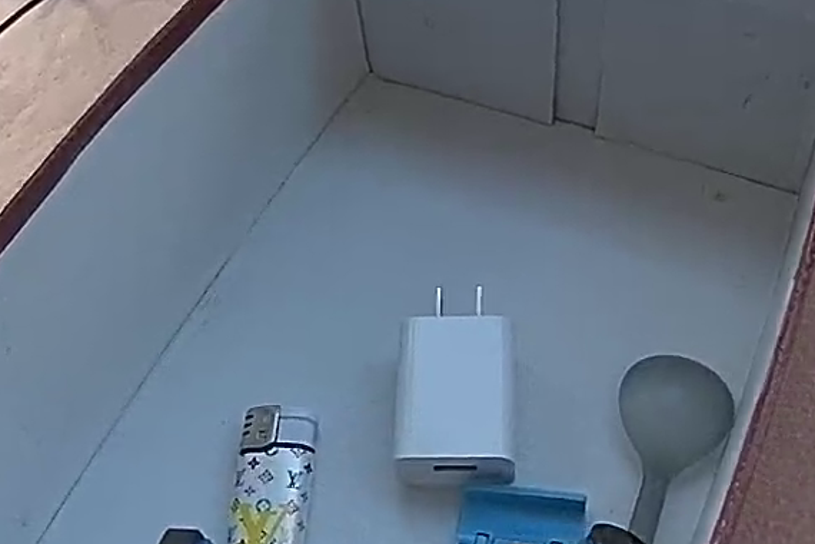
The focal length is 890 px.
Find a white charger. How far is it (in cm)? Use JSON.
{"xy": [455, 398], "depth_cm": 25.3}
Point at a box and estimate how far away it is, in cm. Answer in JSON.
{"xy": [677, 5], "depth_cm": 26.4}
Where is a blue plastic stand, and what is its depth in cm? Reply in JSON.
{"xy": [504, 527], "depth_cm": 25.0}
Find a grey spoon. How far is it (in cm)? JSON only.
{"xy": [677, 417], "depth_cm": 26.2}
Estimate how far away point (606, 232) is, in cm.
30.5
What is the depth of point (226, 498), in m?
0.269
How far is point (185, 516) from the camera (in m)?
0.268
